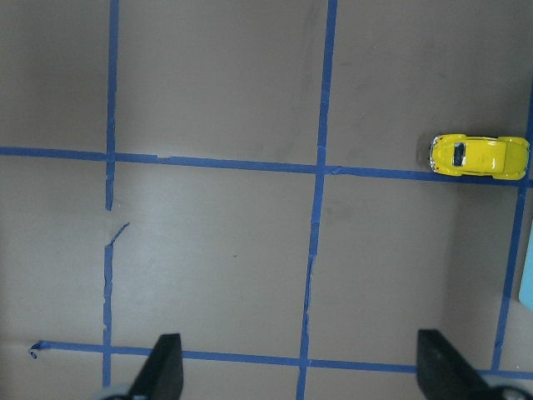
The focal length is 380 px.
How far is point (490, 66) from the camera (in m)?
0.433
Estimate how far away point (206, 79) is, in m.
0.437
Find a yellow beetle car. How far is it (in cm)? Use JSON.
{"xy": [458, 154], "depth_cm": 41.7}
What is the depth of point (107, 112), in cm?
44.2
